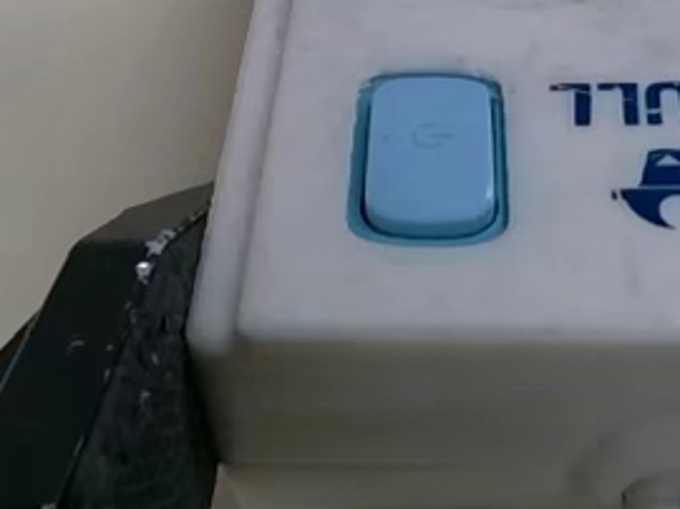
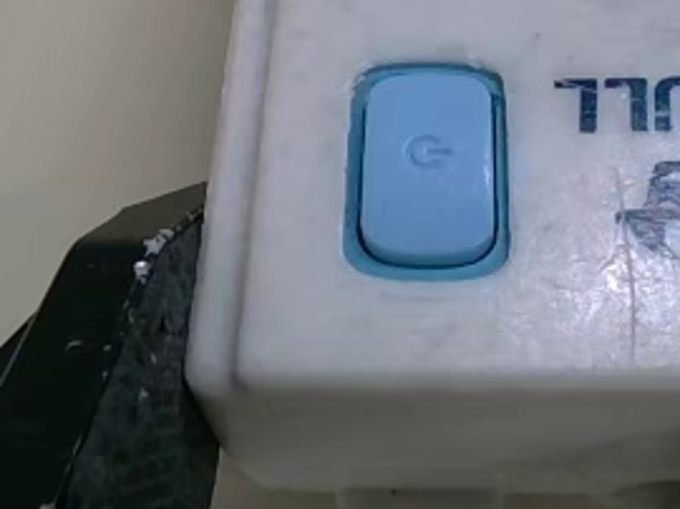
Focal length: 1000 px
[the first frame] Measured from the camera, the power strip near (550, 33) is 9 cm away.
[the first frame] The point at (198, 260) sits 8 cm from the camera.
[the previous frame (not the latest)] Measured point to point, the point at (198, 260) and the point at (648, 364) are 4 cm apart.
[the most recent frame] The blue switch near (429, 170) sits 8 cm from the camera.
